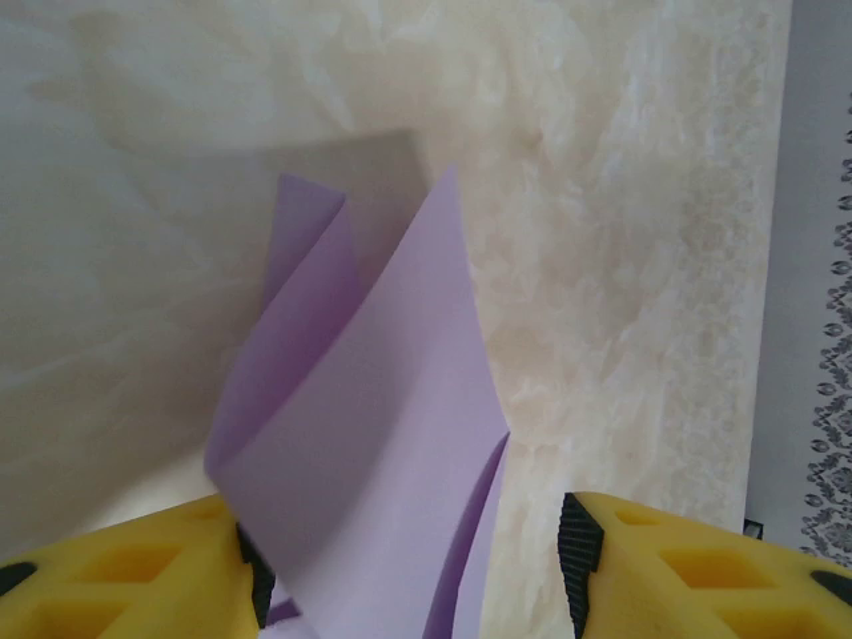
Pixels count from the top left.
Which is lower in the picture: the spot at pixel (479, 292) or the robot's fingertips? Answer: the robot's fingertips
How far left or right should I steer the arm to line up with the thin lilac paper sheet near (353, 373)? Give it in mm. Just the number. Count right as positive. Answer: -16
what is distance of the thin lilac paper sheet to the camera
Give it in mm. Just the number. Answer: 126
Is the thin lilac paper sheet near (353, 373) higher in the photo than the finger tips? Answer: yes
